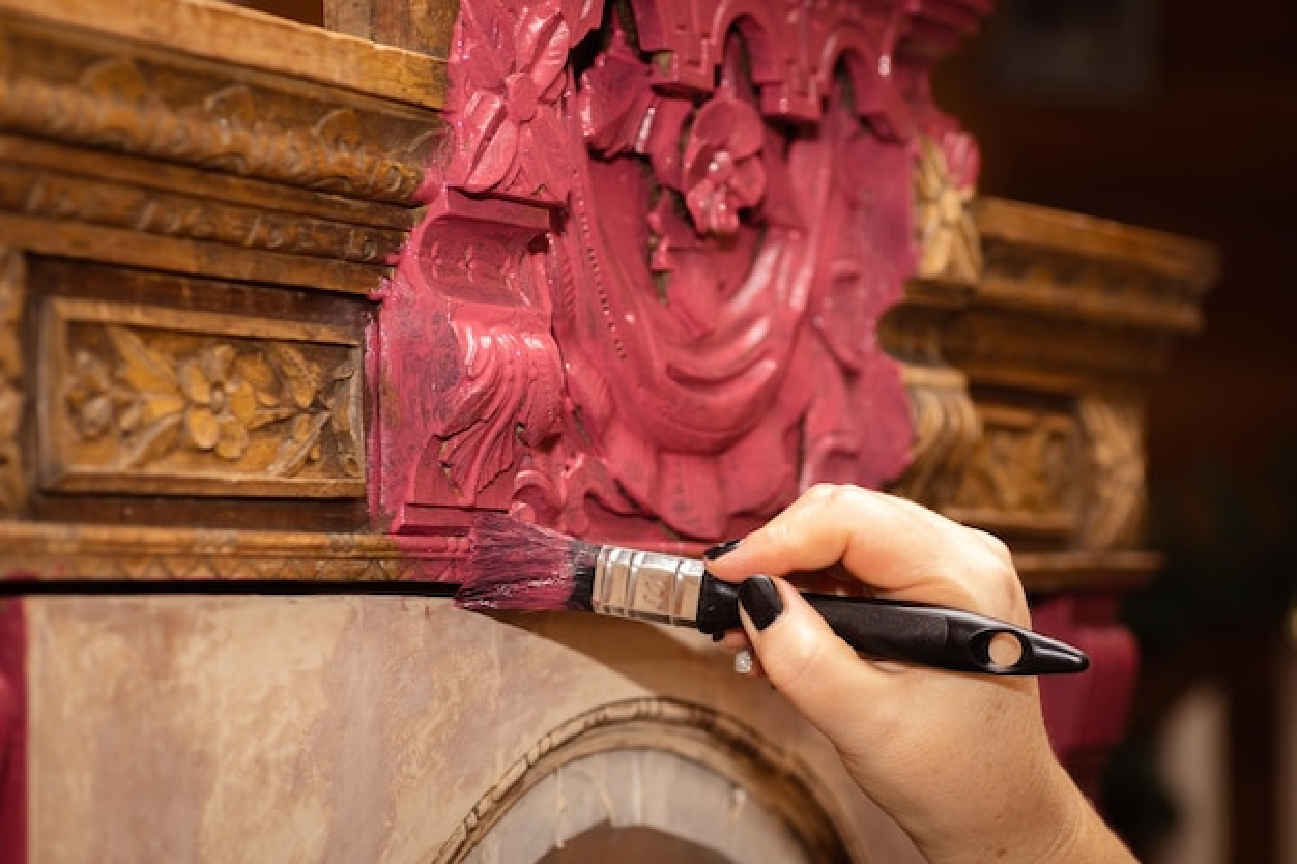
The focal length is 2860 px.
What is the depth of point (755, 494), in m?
1.092
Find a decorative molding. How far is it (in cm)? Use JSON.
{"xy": [195, 405], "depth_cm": 88.4}
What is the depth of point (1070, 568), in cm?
130.7
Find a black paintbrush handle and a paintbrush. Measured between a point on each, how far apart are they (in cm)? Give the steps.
Black paintbrush handle: pixel (914, 635), depth ≈ 93.7 cm
Paintbrush: pixel (711, 601), depth ≈ 96.3 cm
Gap in the image plane ≈ 6.7 cm
Depth gap = 96.3 - 93.7 = 2.6 cm
Distance = sqrt(gap in the image plane^2 + depth gap^2) = sqrt(6.7^2 + 2.6^2) = 7.2 cm
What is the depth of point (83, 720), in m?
0.851
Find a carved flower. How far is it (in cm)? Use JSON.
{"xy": [947, 208], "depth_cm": 117.2}
